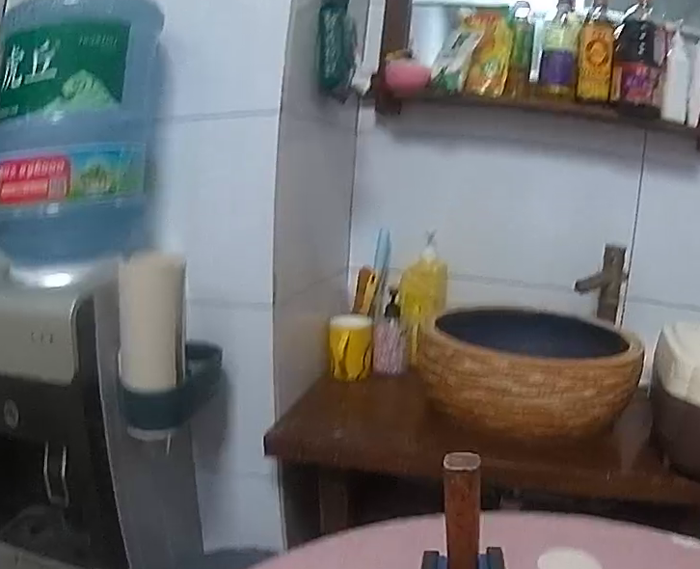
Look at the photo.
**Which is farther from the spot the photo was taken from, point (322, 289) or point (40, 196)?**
Point (322, 289).

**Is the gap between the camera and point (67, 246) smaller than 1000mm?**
Yes.

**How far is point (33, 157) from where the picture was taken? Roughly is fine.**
705mm.

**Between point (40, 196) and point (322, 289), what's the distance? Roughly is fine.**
574mm.

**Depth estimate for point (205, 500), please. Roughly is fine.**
1020mm.

